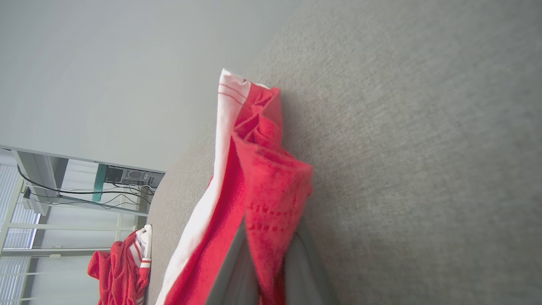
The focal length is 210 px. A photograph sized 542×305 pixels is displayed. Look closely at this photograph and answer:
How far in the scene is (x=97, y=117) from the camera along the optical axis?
0.595 meters

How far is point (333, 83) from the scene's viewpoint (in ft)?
0.376

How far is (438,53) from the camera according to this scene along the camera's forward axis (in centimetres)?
7.6

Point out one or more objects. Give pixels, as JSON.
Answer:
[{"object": "red cloth", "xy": [262, 191]}]

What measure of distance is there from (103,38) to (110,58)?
48 millimetres

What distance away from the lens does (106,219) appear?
5.801ft

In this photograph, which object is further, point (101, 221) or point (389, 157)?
point (101, 221)

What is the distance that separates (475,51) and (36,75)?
722mm

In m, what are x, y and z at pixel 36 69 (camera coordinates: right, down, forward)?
(-0.514, -0.182, 0.435)

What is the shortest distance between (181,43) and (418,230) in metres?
0.501

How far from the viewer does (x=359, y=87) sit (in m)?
0.101

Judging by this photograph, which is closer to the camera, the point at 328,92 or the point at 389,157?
the point at 389,157

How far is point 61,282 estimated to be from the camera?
148.4cm

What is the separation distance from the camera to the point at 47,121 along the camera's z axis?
57.6 centimetres

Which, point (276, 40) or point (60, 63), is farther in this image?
point (60, 63)

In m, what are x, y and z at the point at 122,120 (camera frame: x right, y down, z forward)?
(-0.441, -0.095, 0.622)

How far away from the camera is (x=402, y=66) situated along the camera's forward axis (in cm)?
8.6

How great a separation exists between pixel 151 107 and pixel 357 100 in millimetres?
625
